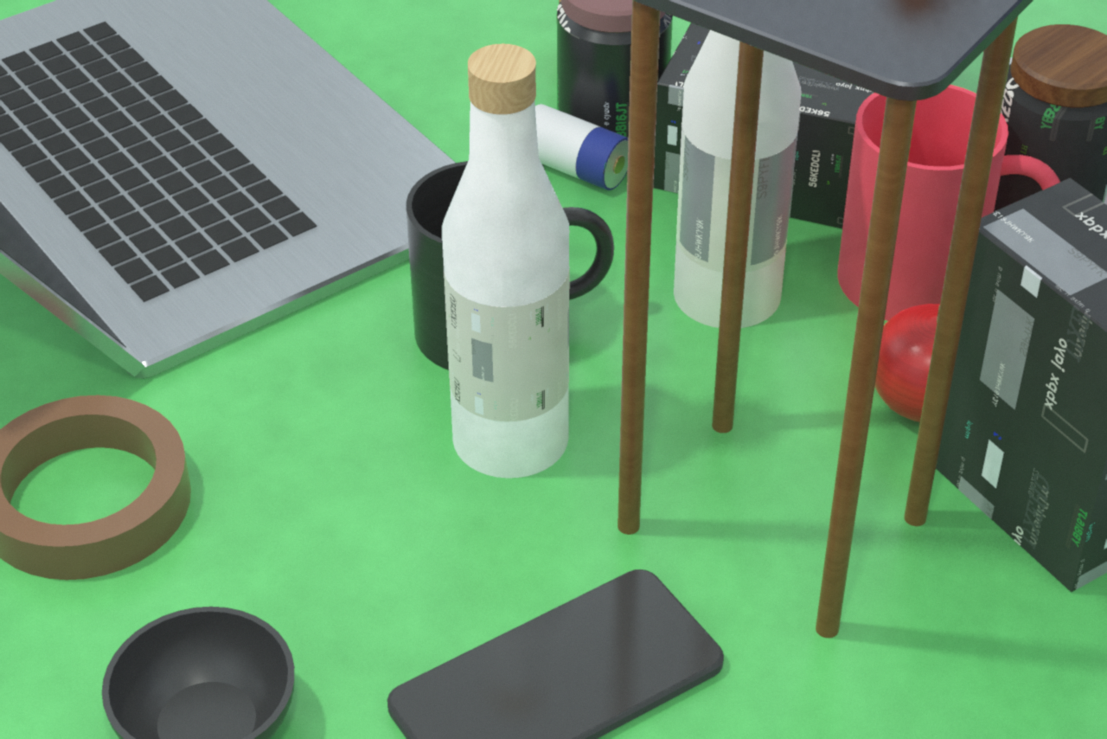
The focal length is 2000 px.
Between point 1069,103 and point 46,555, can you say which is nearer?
point 46,555

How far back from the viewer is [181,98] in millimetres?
1236

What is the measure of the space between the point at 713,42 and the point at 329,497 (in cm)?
29.8

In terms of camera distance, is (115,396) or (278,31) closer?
(115,396)

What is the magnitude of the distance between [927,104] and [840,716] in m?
0.36

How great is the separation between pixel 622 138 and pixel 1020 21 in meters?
0.32

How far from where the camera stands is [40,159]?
1.19 m

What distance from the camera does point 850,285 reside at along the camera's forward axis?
1.11 meters

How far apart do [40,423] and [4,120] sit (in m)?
0.28

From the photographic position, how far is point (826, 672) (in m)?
0.92

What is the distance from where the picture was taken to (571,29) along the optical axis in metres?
1.17

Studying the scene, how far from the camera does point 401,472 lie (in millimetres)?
1017

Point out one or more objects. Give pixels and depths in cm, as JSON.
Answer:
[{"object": "battery", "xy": [581, 148], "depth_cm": 117.2}, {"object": "laptop", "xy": [191, 172], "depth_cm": 118.0}]

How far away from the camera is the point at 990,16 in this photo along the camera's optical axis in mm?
751

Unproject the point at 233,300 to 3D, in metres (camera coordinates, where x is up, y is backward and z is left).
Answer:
(0.038, -1.097, 0.175)

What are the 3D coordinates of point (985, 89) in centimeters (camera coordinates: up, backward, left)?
(11.4, -81.3, -17.6)

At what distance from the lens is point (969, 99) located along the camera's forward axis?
1078mm

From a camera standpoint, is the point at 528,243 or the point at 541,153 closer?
the point at 528,243
